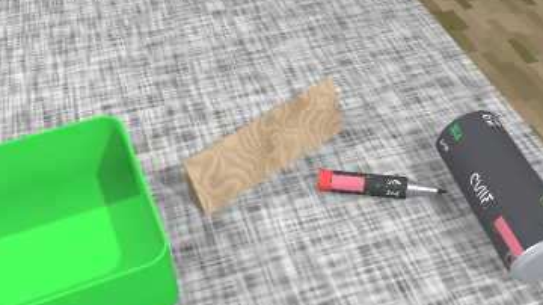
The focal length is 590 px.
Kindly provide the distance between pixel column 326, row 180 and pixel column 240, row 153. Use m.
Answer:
0.072
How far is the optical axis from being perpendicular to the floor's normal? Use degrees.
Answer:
46
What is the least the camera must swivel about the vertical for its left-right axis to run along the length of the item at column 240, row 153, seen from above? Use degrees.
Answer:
40
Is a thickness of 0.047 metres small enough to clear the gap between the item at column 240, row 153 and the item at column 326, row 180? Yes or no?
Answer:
no
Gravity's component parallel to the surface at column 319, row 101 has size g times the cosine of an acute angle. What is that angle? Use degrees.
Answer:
27
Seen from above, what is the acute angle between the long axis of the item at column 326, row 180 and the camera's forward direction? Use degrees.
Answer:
83
